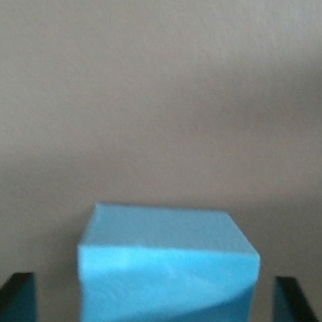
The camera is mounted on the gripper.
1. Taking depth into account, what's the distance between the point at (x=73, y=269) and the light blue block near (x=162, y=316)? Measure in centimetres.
5.8
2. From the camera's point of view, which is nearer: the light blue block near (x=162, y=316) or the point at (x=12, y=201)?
light blue block near (x=162, y=316)
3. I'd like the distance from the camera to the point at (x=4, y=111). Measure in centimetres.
18.3
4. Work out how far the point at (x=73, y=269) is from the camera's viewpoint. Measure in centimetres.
19.3
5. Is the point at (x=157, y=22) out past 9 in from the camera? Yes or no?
no
